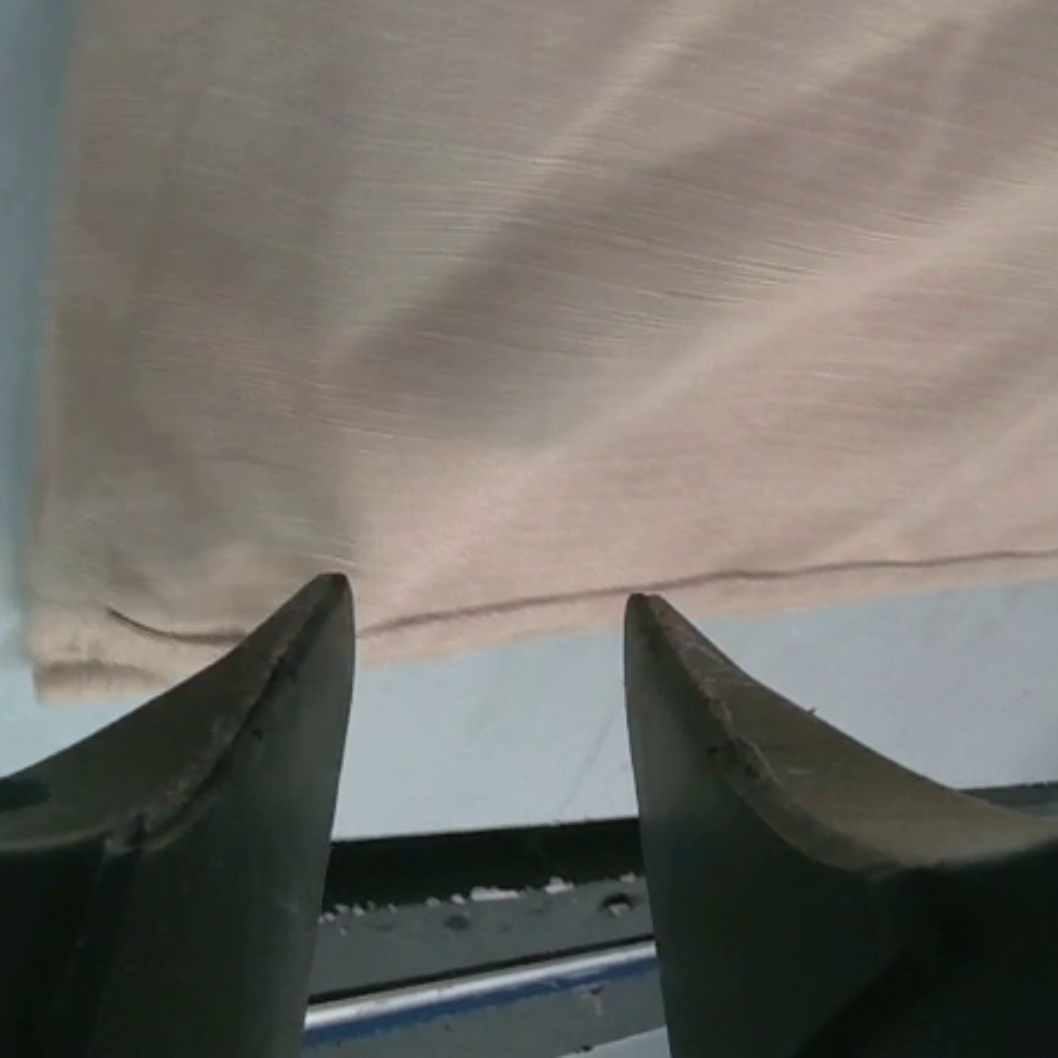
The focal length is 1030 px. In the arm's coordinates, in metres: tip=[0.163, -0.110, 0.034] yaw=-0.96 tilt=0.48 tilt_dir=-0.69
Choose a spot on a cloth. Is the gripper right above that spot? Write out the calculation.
Cloth: pixel (742, 260)
Spot straight below the gripper: (422, 510)
Error right in the picture ≈ 0.055 m
Error up in the picture ≈ 0.032 m
Picture right, in the arm's axes = (cos(yaw), sin(yaw)) = (cos(-0.96), sin(-0.96)) = (0.574, -0.819)
Picture up, in the arm's axes = (-sin(yaw), cos(yaw)) = (0.819, 0.574)
Move = error right · picture right + error up · picture up = 0.055 · (0.574, -0.819) + 0.032 · (0.819, 0.574) = (0.058, -0.027) m
Target = tip + move = (0.163, -0.110) + (0.058, -0.027) = (0.221, -0.137) m
Distance to move = √(0.058² + (-0.027)²) = 0.064 m
Lined up (within 0.02 m)? 0.064 ≥ 0.02, so no
